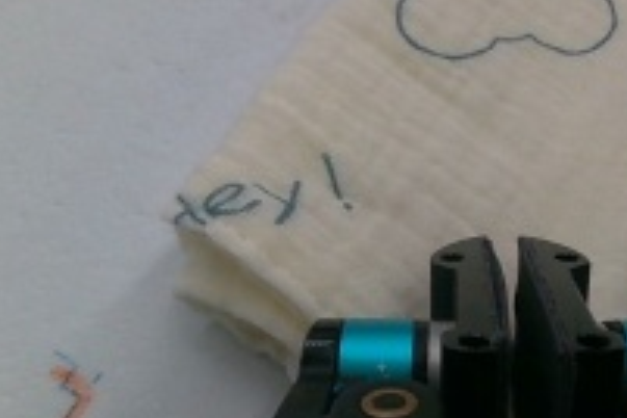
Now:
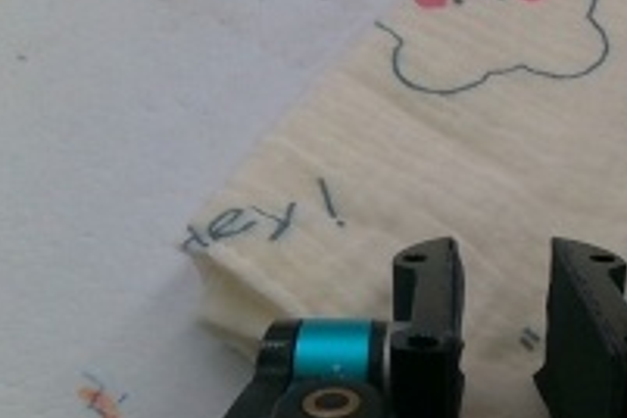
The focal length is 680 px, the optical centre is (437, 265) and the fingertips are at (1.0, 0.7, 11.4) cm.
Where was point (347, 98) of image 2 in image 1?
[349, 56]
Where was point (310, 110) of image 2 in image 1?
[309, 69]
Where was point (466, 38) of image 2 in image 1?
out of view
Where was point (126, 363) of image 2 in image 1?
[100, 340]
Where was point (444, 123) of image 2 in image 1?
[452, 93]
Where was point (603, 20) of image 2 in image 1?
out of view
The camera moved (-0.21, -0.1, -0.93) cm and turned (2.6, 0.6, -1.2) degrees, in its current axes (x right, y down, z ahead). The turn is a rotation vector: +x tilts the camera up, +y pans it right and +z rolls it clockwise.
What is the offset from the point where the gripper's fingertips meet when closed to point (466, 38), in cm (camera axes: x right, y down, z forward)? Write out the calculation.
Same point in image 1: out of view, so can't triangulate
Depth: about 15.0 cm
Right of the camera = (x - centre x) * depth / focal length = (466 - 437) * 15.0 / 680 = 0.6 cm
Down from the camera = (y - centre y) * depth / focal length = (38 - 265) * 15.0 / 680 = -5.0 cm
Offset = (right, down, depth) - fingertips = (0.6, -5.0, 15.0) - (1.0, 0.7, 11.4) = (-0.4, -5.7, 3.6) cm
If I closed now, would that point be between the fingertips? no
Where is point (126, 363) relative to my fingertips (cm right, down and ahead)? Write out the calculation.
Same point in image 1: (100, 340)
Lens distortion: small
With the camera's turn undone = (100, 340) rotated by (-2.6, -0.6, 1.2) degrees = (87, 365)
Parallax in x = 87 - 126 = -39 px
Pixels from centre = 87 - 437 = -350 px
Depth = (focal length * move right - pixels from centre * move ahead) / parallax = (680 * (-0.21) - (-350) * (-0.93)) / (-39) = (-142.8 - 325.5) / (-39) = -468.3 / (-39) = 12.0 cm
Right of the camera = (x - centre x) * depth / focal length = (126 - 437) * 12.0 / 680 = -5.5 cm
Down from the camera = (y - centre y) * depth / focal length = (363 - 265) * 12.0 / 680 = 1.7 cm
Offset = (right, down, depth) - fingertips = (-5.5, 1.7, 12.0) - (1.0, 0.7, 11.4) = (-6.5, 1.0, 0.6) cm
If I closed now, would that point be between the fingertips? no
